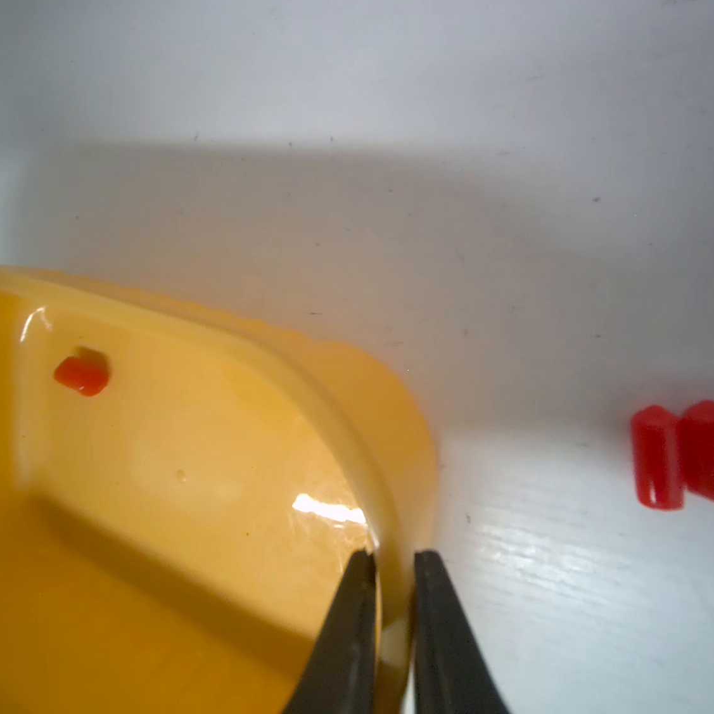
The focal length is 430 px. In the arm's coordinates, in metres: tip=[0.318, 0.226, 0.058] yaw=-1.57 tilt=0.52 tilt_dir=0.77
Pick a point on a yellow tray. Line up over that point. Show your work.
Yellow tray: pixel (102, 559)
Spot straight below the gripper: (445, 480)
Error right in the image ≈ -0.159 m
Error up in the image ≈ -0.060 m
Image right, in the arm's axes = (cos(yaw), sin(yaw)) = (cos(-1.57), sin(-1.57)) = (0.001, -1.000)
Image up, in the arm's axes = (-sin(yaw), cos(yaw)) = (1.000, 0.001)
Move = error right × image right + error up × image up = -0.159 × (0.001, -1.000) + (-0.060) × (1.000, 0.001) = (-0.060, 0.159) m
Target = tip + move = (0.318, 0.226) + (-0.060, 0.159) = (0.258, 0.385) m
Distance to move = √((-0.060)² + 0.159²) = 0.170 m
Already lined up (within 0.02 m)? 0.170 ≥ 0.02, so no
